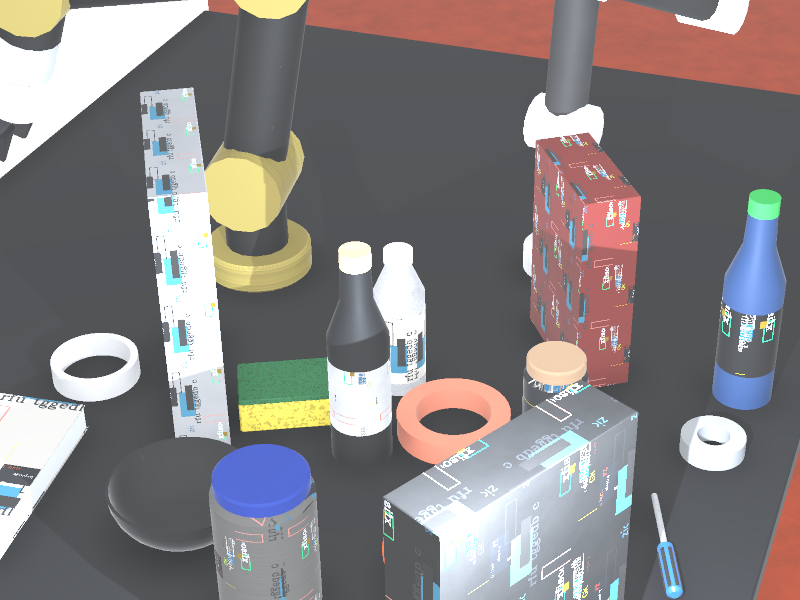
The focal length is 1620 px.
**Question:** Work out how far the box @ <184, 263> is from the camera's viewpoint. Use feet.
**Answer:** around 4.9 feet

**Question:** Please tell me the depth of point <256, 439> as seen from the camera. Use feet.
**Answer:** around 5.3 feet

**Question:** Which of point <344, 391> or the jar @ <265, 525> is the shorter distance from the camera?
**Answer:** the jar @ <265, 525>

